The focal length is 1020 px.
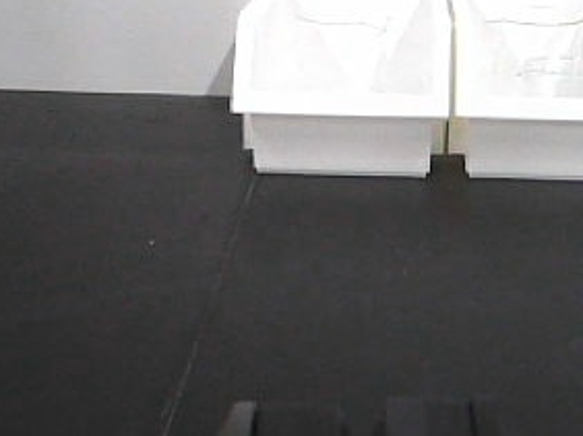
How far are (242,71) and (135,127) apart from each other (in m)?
0.155

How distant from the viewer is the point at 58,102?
903mm

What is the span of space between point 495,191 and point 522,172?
0.036m

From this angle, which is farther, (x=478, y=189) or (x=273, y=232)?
(x=478, y=189)

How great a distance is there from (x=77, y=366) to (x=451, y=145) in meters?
0.362

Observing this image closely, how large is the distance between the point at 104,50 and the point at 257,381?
0.515 metres

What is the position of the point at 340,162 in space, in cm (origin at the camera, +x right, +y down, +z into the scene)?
(3.5, -4.0, 73.3)

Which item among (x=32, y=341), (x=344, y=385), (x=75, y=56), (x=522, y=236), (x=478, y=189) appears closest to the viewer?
(x=344, y=385)

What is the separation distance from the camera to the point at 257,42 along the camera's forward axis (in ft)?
2.444

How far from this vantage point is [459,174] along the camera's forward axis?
73.4 cm

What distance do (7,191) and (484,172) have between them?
330 millimetres

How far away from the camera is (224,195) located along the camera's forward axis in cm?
70.1

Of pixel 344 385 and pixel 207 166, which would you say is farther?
pixel 207 166

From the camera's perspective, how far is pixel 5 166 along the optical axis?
0.755 metres

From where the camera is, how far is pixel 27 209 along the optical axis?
2.223 ft

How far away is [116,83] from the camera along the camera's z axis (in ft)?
3.058

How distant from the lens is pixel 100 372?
1.604 feet

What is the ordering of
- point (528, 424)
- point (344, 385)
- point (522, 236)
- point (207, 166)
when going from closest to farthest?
1. point (528, 424)
2. point (344, 385)
3. point (522, 236)
4. point (207, 166)

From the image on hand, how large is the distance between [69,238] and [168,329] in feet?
0.452

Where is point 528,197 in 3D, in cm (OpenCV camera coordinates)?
(16.2, -1.4, 69.4)

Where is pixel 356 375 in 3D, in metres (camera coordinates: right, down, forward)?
(0.031, 0.074, 0.484)

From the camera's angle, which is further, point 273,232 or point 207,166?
point 207,166

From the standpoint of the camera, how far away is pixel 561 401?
0.460 m
